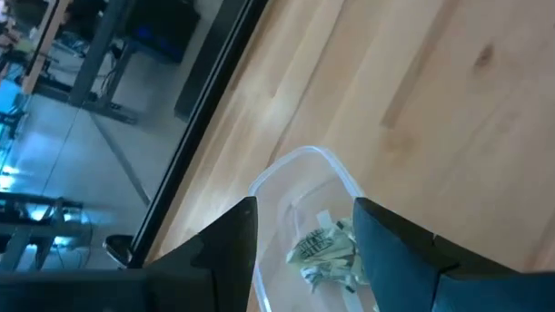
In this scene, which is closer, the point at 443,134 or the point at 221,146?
the point at 443,134

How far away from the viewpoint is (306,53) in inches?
11.90

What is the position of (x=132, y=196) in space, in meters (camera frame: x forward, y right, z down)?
(2.347, -1.163, 0.323)

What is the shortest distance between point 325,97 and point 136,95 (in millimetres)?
2875

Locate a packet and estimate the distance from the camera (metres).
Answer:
(327, 257), 0.213 metres

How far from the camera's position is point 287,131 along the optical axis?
29.1cm

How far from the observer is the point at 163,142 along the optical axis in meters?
2.196

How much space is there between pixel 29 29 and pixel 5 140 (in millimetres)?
1885

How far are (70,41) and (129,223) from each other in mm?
1629

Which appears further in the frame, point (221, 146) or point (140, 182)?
point (140, 182)

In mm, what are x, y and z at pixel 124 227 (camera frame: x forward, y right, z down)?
(2302, -1200, 561)

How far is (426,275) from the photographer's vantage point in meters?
0.062

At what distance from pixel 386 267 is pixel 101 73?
306.3 cm

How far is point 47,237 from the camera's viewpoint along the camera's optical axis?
2.647 m

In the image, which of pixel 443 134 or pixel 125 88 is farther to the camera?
pixel 125 88

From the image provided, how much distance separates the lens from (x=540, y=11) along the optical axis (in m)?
0.178

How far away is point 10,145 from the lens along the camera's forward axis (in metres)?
3.483

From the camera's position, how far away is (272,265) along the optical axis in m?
0.260
